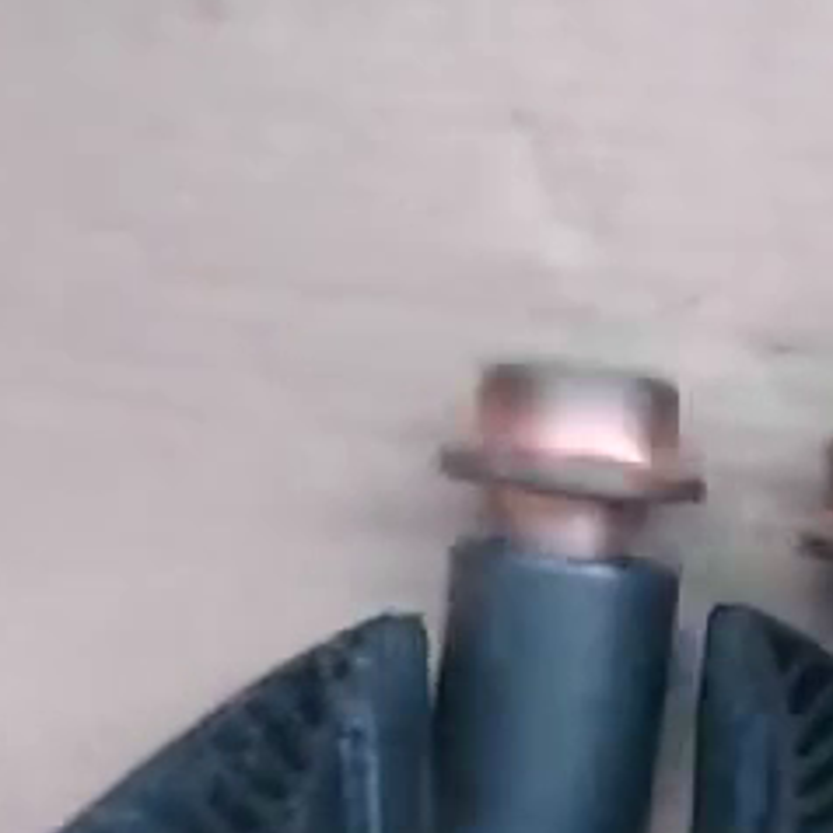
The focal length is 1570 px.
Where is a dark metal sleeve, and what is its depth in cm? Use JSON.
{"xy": [558, 642], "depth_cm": 12.4}
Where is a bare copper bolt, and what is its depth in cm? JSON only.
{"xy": [572, 449], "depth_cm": 12.7}
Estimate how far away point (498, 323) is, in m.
0.147
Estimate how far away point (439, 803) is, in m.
0.123
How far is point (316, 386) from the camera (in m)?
0.149
